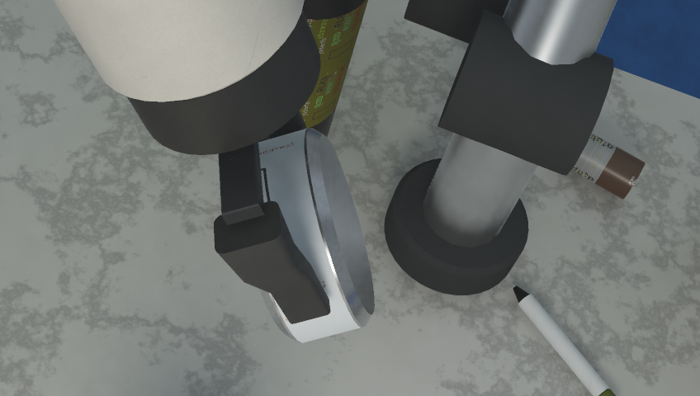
**Tell me which of pixel column 303, row 336 and the battery near column 608, row 166 sits nearer to the lens.
Options: pixel column 303, row 336 | the battery near column 608, row 166**
pixel column 303, row 336

**What distance separates pixel column 260, row 182 from the camera?
Options: 66.9cm | 35.4cm**
35.4cm

**distance from the battery near column 608, row 166 to the can near column 319, row 230?
Options: 46.3cm | 32.5cm**
46.3cm

**Which is the far one, pixel column 352, row 45 or pixel column 339, row 267?
Options: pixel column 352, row 45 | pixel column 339, row 267**
pixel column 352, row 45

**Is distance camera to the can near column 319, row 230 smaller than 60cm?
Options: No | Yes**
Yes

**Along the viewing direction, how far away is pixel column 363, row 176?
Options: 202.5cm | 127.6cm | 80.4cm**
80.4cm

**For my depth test, please say which of pixel column 422, row 207 and pixel column 266, row 157 is the farther object.
Options: pixel column 422, row 207 | pixel column 266, row 157**
pixel column 422, row 207

**If you measured straight from pixel column 266, row 157 to pixel column 339, row 267 with a ruler, what would you get?
Options: 3.2cm | 5.3cm | 8.7cm**
5.3cm

